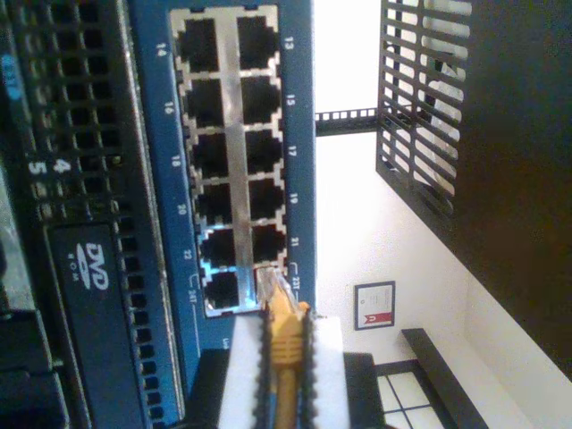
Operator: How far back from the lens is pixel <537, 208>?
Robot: 308mm
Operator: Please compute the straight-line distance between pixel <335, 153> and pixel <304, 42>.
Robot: 3131mm
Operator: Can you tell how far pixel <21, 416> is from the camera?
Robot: 153mm
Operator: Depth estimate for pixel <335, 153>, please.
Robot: 3242mm
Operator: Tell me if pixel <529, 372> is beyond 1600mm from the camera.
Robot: Yes
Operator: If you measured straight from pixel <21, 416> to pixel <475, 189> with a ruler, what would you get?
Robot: 311mm
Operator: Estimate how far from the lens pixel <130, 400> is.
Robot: 158mm
